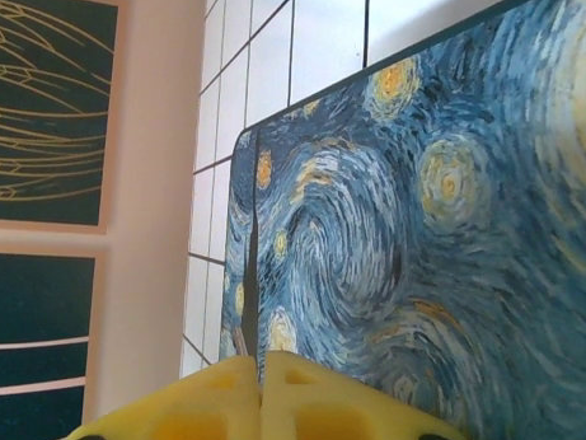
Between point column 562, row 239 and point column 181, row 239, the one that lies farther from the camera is point column 181, row 239.
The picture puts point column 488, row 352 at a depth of 7.4 centimeters.
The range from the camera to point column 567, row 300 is 6.3 centimeters.
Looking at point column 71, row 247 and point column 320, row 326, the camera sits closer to point column 320, row 326.
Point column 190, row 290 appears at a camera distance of 59.7 centimeters.
